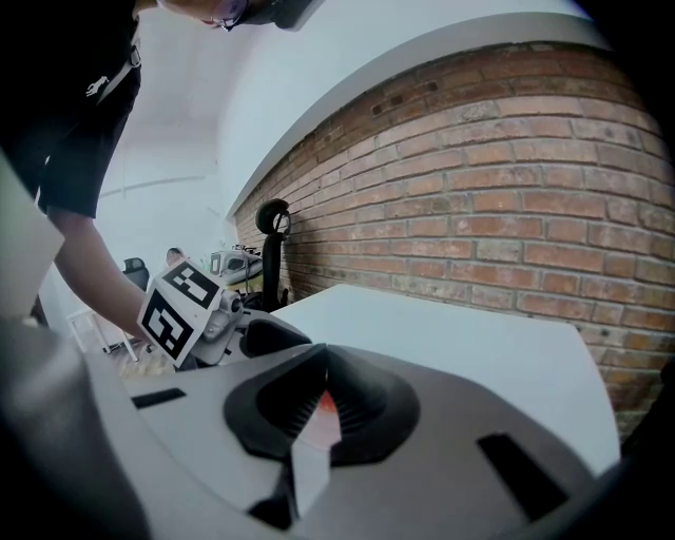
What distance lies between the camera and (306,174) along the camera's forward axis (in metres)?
0.685

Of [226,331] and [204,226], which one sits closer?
[226,331]

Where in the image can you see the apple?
[326,404]

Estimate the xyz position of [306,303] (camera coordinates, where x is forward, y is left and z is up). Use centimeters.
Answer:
(53.5, 10.2, -11.5)

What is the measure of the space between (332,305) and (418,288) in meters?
0.268

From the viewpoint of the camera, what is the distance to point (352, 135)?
462 millimetres

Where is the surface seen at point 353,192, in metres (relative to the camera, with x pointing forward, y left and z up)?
(0.531, -0.062, 0.272)

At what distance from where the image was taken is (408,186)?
396 mm

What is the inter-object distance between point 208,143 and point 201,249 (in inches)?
59.23

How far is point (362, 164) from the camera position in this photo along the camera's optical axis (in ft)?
1.560

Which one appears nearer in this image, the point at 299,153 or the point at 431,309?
the point at 431,309

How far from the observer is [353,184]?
522 millimetres

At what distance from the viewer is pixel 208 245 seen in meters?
1.737

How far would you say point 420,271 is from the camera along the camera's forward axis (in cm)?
43.6

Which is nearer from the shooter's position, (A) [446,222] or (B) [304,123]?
(A) [446,222]

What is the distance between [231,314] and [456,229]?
480 millimetres

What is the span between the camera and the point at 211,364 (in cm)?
11.0

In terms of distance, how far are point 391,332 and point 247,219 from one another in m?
1.679
